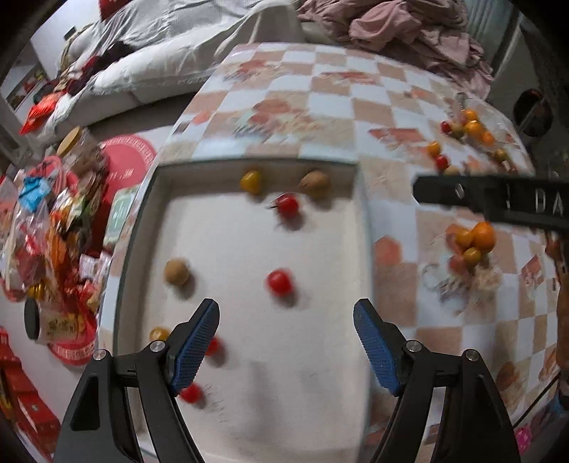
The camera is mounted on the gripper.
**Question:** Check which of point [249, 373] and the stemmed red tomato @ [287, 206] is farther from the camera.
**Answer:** The stemmed red tomato @ [287, 206].

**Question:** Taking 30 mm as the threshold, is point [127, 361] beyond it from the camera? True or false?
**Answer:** True.

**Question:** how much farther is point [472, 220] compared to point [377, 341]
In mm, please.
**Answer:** ~122 mm.

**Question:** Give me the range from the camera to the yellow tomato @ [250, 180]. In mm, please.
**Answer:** ~199 mm.

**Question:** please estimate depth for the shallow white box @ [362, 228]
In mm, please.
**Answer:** ~177 mm.

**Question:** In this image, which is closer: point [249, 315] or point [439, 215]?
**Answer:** Point [249, 315].

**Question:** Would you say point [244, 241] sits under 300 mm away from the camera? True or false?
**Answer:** True.

